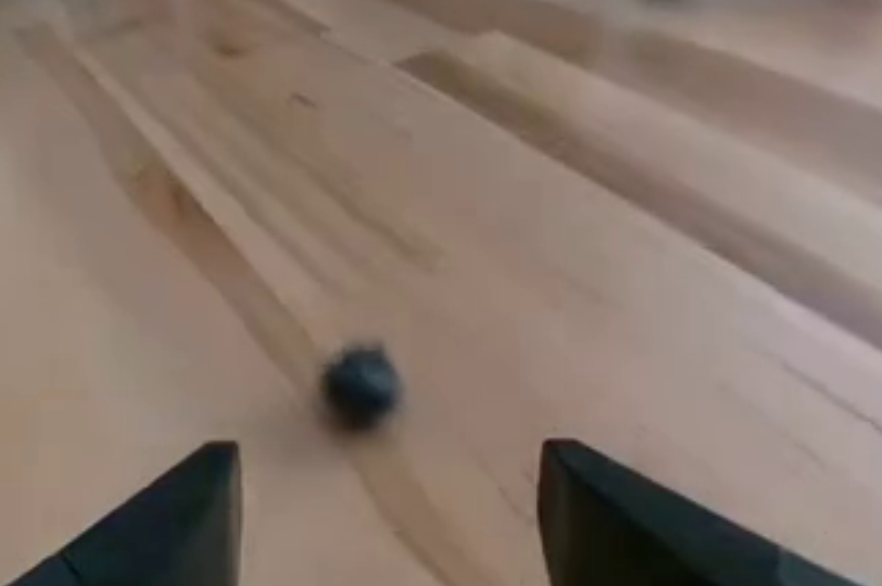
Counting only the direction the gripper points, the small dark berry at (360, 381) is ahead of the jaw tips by 46 millimeters.
